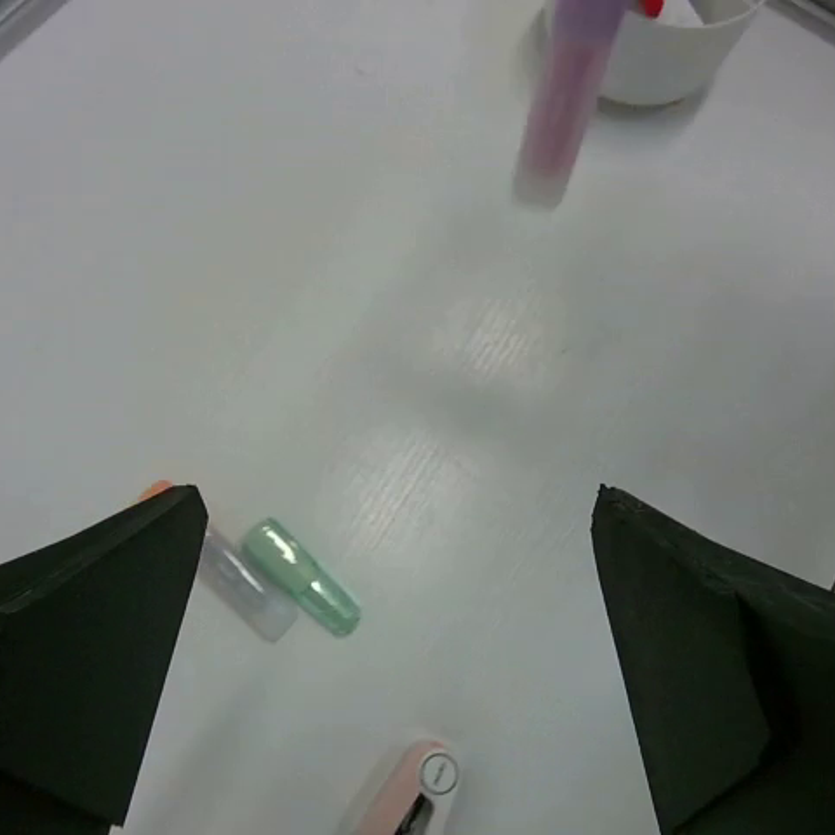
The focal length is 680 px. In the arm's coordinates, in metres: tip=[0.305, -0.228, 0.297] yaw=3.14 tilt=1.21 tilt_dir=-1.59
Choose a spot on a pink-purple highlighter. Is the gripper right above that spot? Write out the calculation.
Pink-purple highlighter: pixel (564, 96)
Where the gripper would land: (394, 601)
Error right in the image: about 0.067 m
Error up in the image: about 0.174 m
Image right, in the arm's axes = (cos(yaw), sin(yaw)) = (cos(3.14), sin(3.14)) = (-1.000, 0.002)
Image up, in the arm's axes = (-sin(yaw), cos(yaw)) = (-0.002, -1.000)
Move = error right * image right + error up * image up = 0.067 * (-1.000, 0.002) + 0.174 * (-0.002, -1.000) = (-0.067, -0.174) m
New position = tip + move = (0.305, -0.228) + (-0.067, -0.174) = (0.238, -0.402) m
Distance to move = sqrt((-0.067)^2 + (-0.174)^2) = 0.186 m
Lined up (within 0.02 m)? 0.186 >= 0.02, so no
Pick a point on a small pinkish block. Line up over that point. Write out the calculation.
Small pinkish block: pixel (411, 792)
Where the gripper would land: (394, 601)
Error right in the image: about 0.008 m
Error up in the image: about -0.103 m
Image right, in the arm's axes = (cos(yaw), sin(yaw)) = (cos(3.14), sin(3.14)) = (-1.000, 0.002)
Image up, in the arm's axes = (-sin(yaw), cos(yaw)) = (-0.002, -1.000)
Move = error right * image right + error up * image up = 0.008 * (-1.000, 0.002) + (-0.103) * (-0.002, -1.000) = (-0.008, 0.103) m
New position = tip + move = (0.305, -0.228) + (-0.008, 0.103) = (0.297, -0.125) m
Distance to move = sqrt((-0.008)^2 + 0.103^2) = 0.103 m
Lined up to begin with (within 0.02 m)? 0.103 >= 0.02, so no
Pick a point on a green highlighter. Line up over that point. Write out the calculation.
Green highlighter: pixel (303, 580)
Where the gripper would land: (394, 601)
Error right in the image: about -0.055 m
Error up in the image: about 0.012 m
Image right, in the arm's axes = (cos(yaw), sin(yaw)) = (cos(3.14), sin(3.14)) = (-1.000, 0.002)
Image up, in the arm's axes = (-sin(yaw), cos(yaw)) = (-0.002, -1.000)
Move = error right * image right + error up * image up = -0.055 * (-1.000, 0.002) + 0.012 * (-0.002, -1.000) = (0.055, -0.012) m
New position = tip + move = (0.305, -0.228) + (0.055, -0.012) = (0.360, -0.240) m
Distance to move = sqrt(0.055^2 + (-0.012)^2) = 0.056 m
Lined up to begin with (within 0.02 m)? 0.056 >= 0.02, so no
